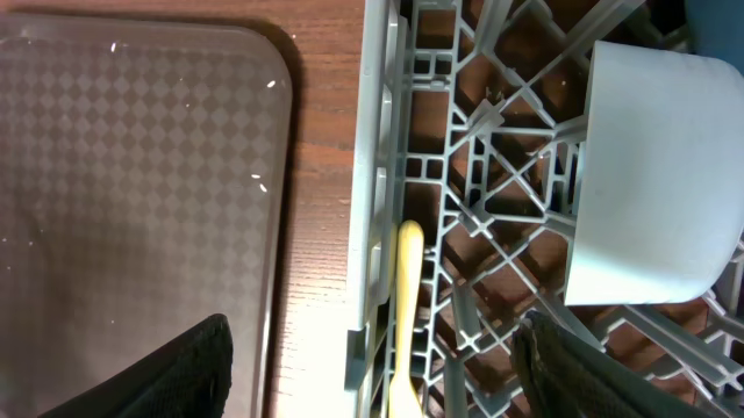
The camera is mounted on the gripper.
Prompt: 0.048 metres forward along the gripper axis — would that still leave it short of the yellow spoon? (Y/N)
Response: Y

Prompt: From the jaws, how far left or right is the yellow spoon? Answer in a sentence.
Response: The side offset from the fingertips to the yellow spoon works out to 0.024 metres right.

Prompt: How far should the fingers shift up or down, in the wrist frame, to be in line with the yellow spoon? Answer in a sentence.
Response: In the gripper's own frame, the yellow spoon's up/down displacement from the approach line is 0.158 metres down.

